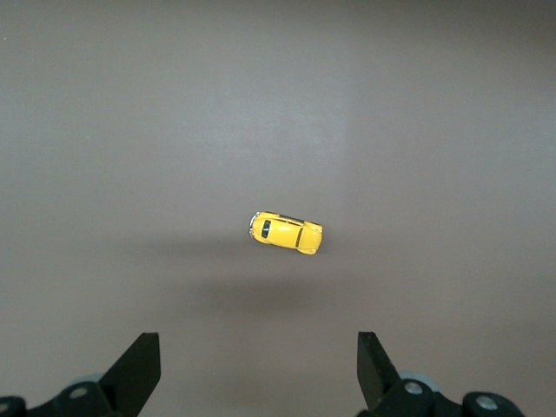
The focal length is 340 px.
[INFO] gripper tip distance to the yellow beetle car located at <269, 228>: 0.32 m
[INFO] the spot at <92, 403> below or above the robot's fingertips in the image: below
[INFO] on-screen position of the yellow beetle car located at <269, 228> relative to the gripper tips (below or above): above
